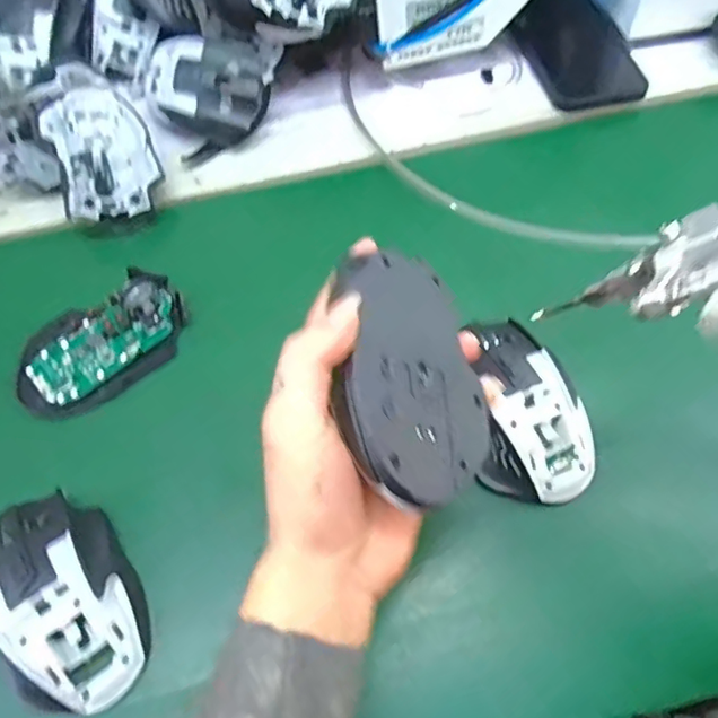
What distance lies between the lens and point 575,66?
30.03 inches

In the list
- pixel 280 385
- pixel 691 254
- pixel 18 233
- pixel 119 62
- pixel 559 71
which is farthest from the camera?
pixel 559 71

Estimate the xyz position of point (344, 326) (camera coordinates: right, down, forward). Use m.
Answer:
(-0.006, -0.013, 0.250)

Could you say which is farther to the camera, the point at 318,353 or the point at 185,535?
the point at 185,535

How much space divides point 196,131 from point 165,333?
6.75 inches

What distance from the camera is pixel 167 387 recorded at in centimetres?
41.3

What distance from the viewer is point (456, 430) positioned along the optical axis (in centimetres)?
27.6

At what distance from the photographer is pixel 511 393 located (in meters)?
0.36

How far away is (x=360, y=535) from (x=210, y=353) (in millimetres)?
213

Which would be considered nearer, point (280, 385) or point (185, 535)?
point (280, 385)

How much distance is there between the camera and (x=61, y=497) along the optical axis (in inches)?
14.14

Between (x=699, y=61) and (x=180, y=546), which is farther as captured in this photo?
(x=699, y=61)

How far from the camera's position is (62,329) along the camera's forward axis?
0.42 metres

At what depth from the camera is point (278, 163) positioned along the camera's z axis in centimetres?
49.7

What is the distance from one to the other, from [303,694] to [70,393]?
0.25 meters

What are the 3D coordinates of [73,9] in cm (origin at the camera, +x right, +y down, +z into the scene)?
(-22.3, -27.3, 49.9)

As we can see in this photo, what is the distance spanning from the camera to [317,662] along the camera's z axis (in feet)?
0.82

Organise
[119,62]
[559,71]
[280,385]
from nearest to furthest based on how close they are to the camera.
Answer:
1. [280,385]
2. [119,62]
3. [559,71]

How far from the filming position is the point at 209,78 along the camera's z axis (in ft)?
1.52

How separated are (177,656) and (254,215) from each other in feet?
0.99

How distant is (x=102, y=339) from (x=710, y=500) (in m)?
0.39

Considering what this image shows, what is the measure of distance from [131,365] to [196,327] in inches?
1.97

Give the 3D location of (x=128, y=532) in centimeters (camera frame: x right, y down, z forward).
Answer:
(-13.2, 9.9, 36.6)
